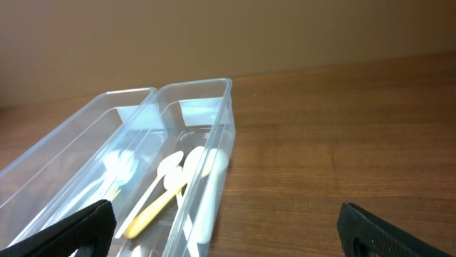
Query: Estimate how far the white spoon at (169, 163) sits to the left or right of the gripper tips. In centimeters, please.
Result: Best guess: 9.4 cm to the left.
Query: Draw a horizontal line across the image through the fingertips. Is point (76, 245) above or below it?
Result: In the image, point (76, 245) is below the fingertips.
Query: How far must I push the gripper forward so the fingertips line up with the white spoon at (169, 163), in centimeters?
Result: Estimated 24.9 cm.
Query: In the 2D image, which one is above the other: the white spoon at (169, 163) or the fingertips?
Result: In the 2D image, the white spoon at (169, 163) is above the fingertips.
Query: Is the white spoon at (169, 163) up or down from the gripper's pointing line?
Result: It's down.
